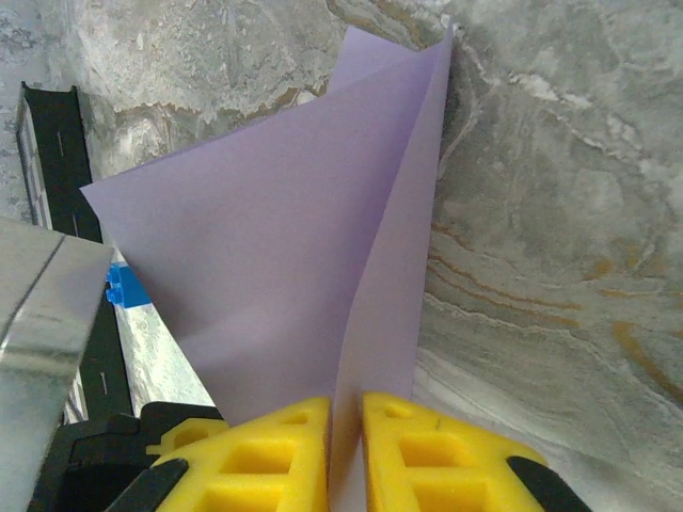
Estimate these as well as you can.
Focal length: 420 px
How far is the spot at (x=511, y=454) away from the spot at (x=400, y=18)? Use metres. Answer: 0.100 m.
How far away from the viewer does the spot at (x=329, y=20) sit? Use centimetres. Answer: 12.4 cm.
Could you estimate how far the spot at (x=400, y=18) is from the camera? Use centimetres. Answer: 10.4 cm.
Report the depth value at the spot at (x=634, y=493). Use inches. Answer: 3.2 in.
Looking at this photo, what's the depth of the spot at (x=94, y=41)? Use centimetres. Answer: 33.4 cm.
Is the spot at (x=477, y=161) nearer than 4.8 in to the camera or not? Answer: Yes.
